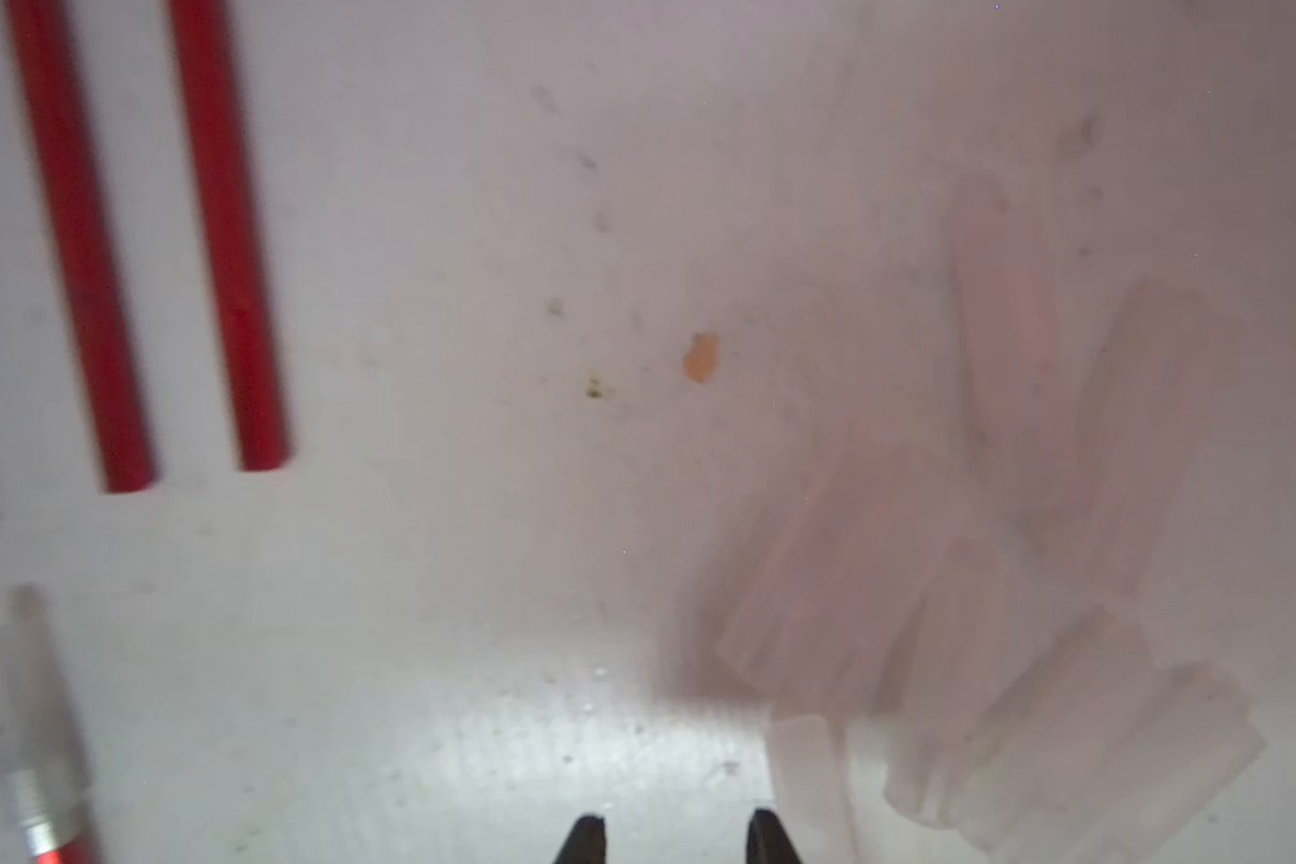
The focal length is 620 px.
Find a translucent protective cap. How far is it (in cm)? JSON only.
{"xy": [31, 743], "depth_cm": 15.0}
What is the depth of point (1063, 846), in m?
0.12
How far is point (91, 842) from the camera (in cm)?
15.4
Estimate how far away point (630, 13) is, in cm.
10.2
